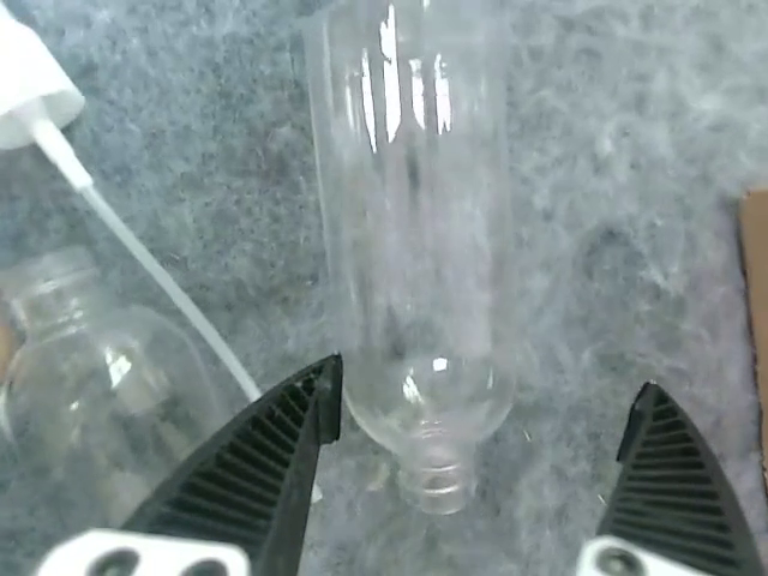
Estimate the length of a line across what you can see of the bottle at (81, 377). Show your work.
Physical span ≈ 5.2 cm
Edges: (9, 449), (150, 310)
Span in the image = √((150 − 9)² + (449 − 310)²) = 198 px
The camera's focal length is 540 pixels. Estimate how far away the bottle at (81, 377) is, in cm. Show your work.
Distance from the camera = focal length × physical span / span in the image = 540 × 5.2 / 198 = 14.2 cm
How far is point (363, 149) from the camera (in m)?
0.143
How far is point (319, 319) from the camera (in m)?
0.148
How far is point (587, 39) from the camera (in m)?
0.148
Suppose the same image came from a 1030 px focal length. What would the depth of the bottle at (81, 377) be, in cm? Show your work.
Distance from the camera = focal length × physical span / span in the image = 1030 × 5.2 / 198 = 27.1 cm
